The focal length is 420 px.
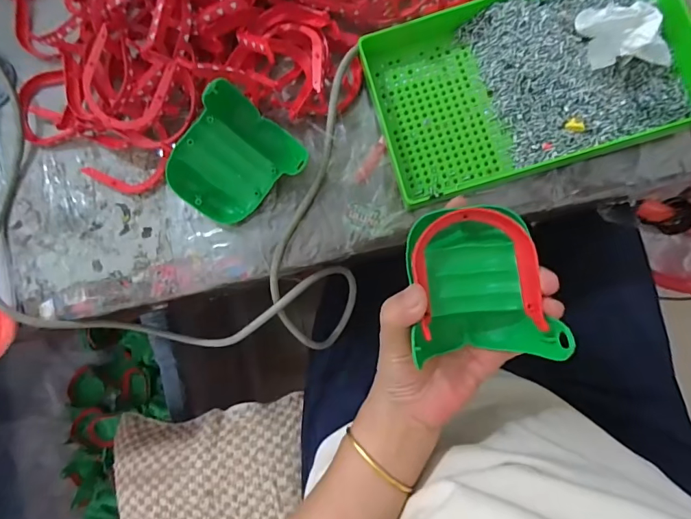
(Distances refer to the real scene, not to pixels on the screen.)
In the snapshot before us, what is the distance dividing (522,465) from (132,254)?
350 millimetres

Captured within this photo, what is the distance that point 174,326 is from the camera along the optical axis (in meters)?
0.637

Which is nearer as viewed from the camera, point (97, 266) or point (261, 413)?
point (97, 266)

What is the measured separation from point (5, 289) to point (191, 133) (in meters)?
0.224

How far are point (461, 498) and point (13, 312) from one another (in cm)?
38.2

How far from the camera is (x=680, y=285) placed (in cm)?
73.6

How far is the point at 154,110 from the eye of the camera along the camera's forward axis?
326 millimetres

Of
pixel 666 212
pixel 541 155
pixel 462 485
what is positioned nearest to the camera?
pixel 462 485

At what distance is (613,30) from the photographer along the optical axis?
1.032 ft

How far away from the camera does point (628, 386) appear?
404 millimetres

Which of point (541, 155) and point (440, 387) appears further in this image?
point (541, 155)

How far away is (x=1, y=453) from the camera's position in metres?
0.831

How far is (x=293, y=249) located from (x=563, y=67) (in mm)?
258

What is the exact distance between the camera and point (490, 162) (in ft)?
1.152

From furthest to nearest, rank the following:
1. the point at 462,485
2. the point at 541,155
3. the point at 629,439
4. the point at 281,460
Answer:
the point at 281,460 > the point at 629,439 > the point at 541,155 > the point at 462,485

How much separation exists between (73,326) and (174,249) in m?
0.121

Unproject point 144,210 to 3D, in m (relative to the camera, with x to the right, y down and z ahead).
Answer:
(-0.184, -0.045, 0.368)

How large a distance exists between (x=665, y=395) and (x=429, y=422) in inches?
10.43

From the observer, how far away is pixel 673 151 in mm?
358

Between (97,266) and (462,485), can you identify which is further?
(97,266)

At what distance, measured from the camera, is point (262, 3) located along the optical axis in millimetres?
368

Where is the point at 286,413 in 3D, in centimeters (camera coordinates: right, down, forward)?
(-7.6, 19.1, 52.3)

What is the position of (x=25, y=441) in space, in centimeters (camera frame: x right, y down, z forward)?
(-69.2, 39.3, 87.0)
